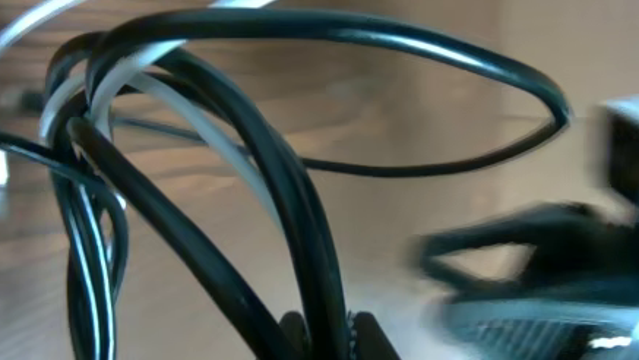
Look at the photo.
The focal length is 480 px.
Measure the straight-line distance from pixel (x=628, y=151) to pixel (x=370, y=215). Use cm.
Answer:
26.9 centimetres
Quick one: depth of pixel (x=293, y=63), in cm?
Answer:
32.6 centimetres
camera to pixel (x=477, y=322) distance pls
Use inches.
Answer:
7.1 inches
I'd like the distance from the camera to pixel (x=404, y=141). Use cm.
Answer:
49.4 centimetres
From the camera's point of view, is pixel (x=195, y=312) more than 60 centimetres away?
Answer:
no
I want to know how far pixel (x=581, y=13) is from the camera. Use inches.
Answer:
28.2 inches
